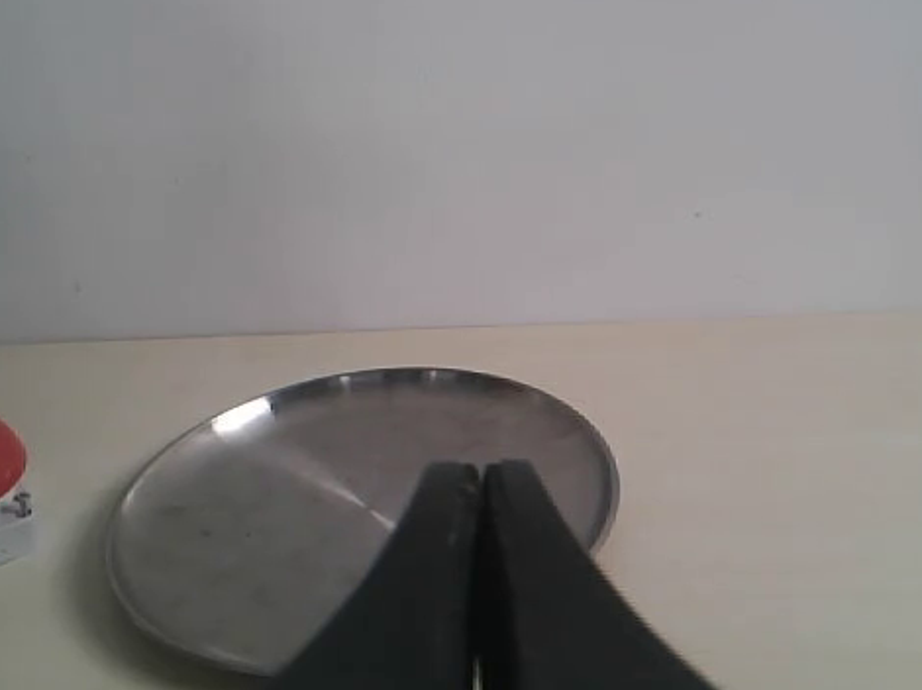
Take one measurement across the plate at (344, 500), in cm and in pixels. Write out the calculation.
True size ≈ 24.8 cm
Edges: (116, 592), (579, 414)
Size in pixels = sqrt((579 - 116)^2 + (592 - 414)^2) = 496 px
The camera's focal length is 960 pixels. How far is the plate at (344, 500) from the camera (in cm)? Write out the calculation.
Depth = focal length * true size / size in pixels = 960 * 24.8 / 496 = 48.0 cm
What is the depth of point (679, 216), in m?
0.67
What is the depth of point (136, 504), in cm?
49.9
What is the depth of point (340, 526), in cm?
48.4
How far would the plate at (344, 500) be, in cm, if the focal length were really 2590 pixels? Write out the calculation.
Depth = focal length * true size / size in pixels = 2590 * 24.8 / 496 = 129.5 cm
